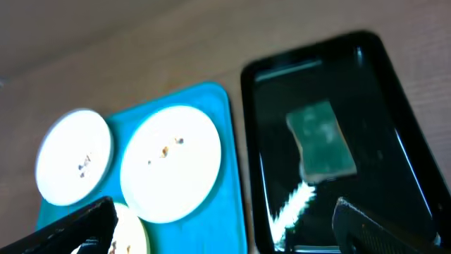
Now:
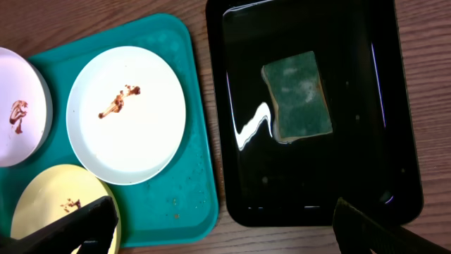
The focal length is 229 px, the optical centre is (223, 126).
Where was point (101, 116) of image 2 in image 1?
[149, 163]
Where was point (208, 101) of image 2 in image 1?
[241, 148]
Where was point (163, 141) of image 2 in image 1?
[199, 183]
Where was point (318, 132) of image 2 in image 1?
[342, 169]
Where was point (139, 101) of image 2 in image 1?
[182, 149]
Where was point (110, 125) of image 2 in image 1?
[155, 170]
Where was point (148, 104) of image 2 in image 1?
[189, 151]
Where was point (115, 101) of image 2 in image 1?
[162, 151]
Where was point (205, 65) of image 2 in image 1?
[239, 119]
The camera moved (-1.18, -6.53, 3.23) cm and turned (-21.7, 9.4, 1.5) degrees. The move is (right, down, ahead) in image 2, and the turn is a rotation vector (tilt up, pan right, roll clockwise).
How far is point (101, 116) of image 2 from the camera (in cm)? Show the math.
In image 1: (149, 163)
Lens distortion: small
Without the rotation = (149, 163) rotated by (21.7, -9.4, -1.5) degrees = (103, 77)
Parallax in y = 77 - 116 = -39 px
Pixels from centre = 77 - 126 = -49 px
Depth = (focal length · move down - pixels from centre · move ahead) / parallax = (229 · (-6.53) - (-49) · 3.23) / (-39) = (-1495.37 - (-158.27)) / (-39) = -1337.1 / (-39) = 34.3 cm
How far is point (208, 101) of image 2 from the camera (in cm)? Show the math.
In image 1: (241, 148)
Lens distortion: small
Without the rotation = (241, 148) rotated by (21.7, -9.4, -1.5) degrees = (202, 59)
Parallax in y = 59 - 101 = -42 px
Pixels from centre = 59 - 126 = -67 px
Depth = (focal length · move down - pixels from centre · move ahead) / parallax = (229 · (-6.53) - (-67) · 3.23) / (-42) = (-1495.37 - (-216.41)) / (-42) = -1278.96 / (-42) = 30.5 cm
